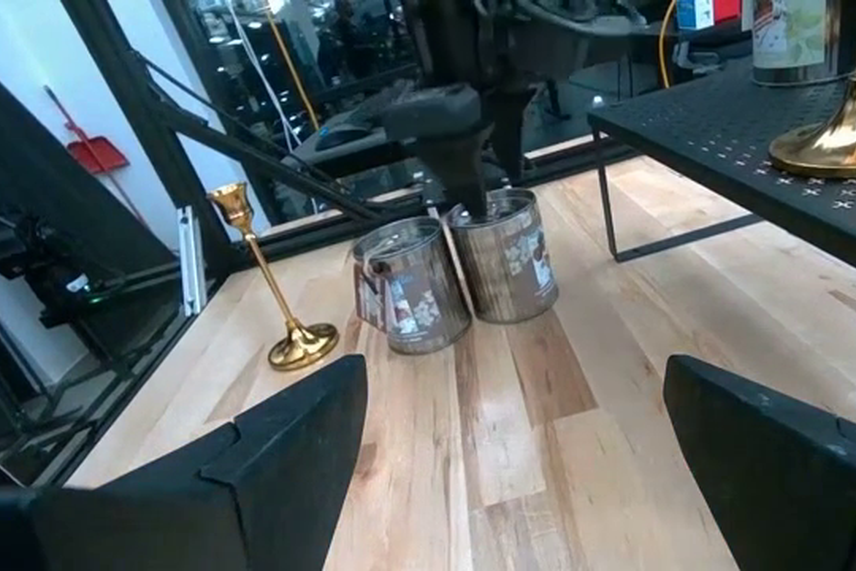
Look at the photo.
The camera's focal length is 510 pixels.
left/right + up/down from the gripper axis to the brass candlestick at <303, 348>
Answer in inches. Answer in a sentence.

The sideways and vertical offset from the gripper's axis to the brass candlestick at <303, 348> is 6.7 inches left and 6.2 inches down.

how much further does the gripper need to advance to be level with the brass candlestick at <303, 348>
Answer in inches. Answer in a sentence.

In the pointing direction, the distance still to close between the jaws and the brass candlestick at <303, 348> is 12.6 inches.

